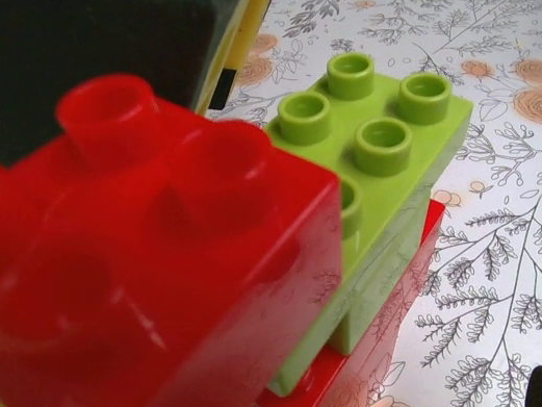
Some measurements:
Q1. what depth is the green brick at (385, 132) at
Answer in inches. A rough figure will do. Leave out the unit.
A1. 3

Q2. Is the square red lego brick at (165, 263) on the left or right of the gripper as seen in the photo?
A2. left

Q3. Relative to the gripper's current aim, how far over and up or down is the green brick at (385, 132), in inches? A rough figure will do. Leave out the unit. Use signs: + is left and up.
A3. [0, 2]

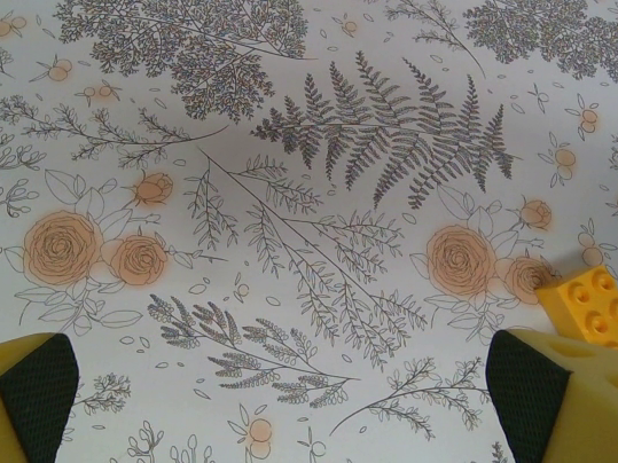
Q4. what depth is the orange-yellow brick at
Answer in inches. A rough figure will do. Leave out the unit.
A4. 9

Q5. Is the orange-yellow brick on the left or right of the gripper as seen in the photo?
A5. right

